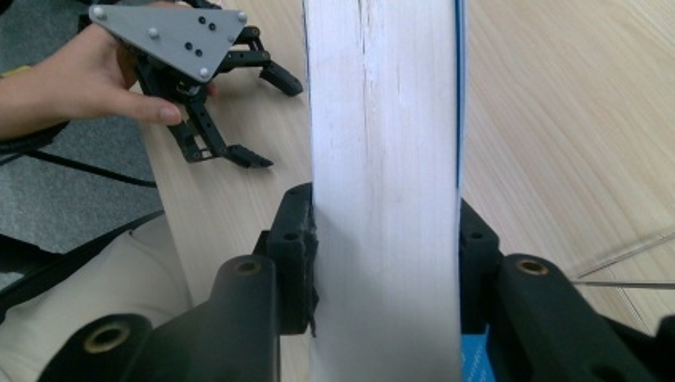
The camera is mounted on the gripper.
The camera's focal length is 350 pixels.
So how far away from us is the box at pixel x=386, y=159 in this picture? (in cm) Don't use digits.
Eight centimetres

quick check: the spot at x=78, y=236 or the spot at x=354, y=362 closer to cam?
The spot at x=354, y=362

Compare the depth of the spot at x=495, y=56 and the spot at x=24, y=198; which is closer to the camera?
The spot at x=495, y=56

